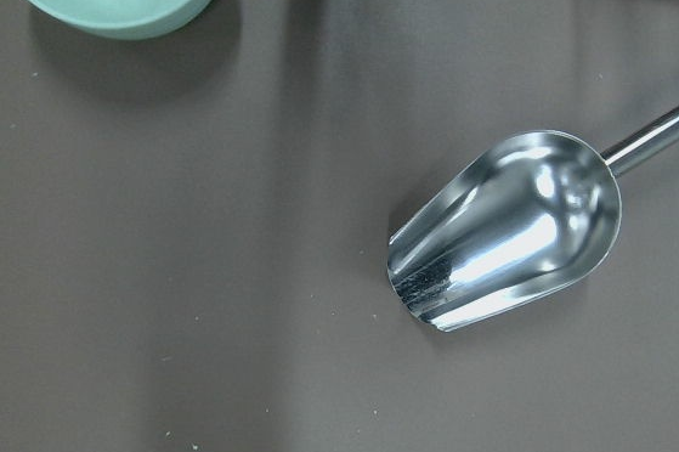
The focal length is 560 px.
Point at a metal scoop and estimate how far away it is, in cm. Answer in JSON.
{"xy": [525, 224], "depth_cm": 34.8}
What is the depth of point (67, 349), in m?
0.354
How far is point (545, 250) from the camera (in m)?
0.348
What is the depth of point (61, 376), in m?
0.354
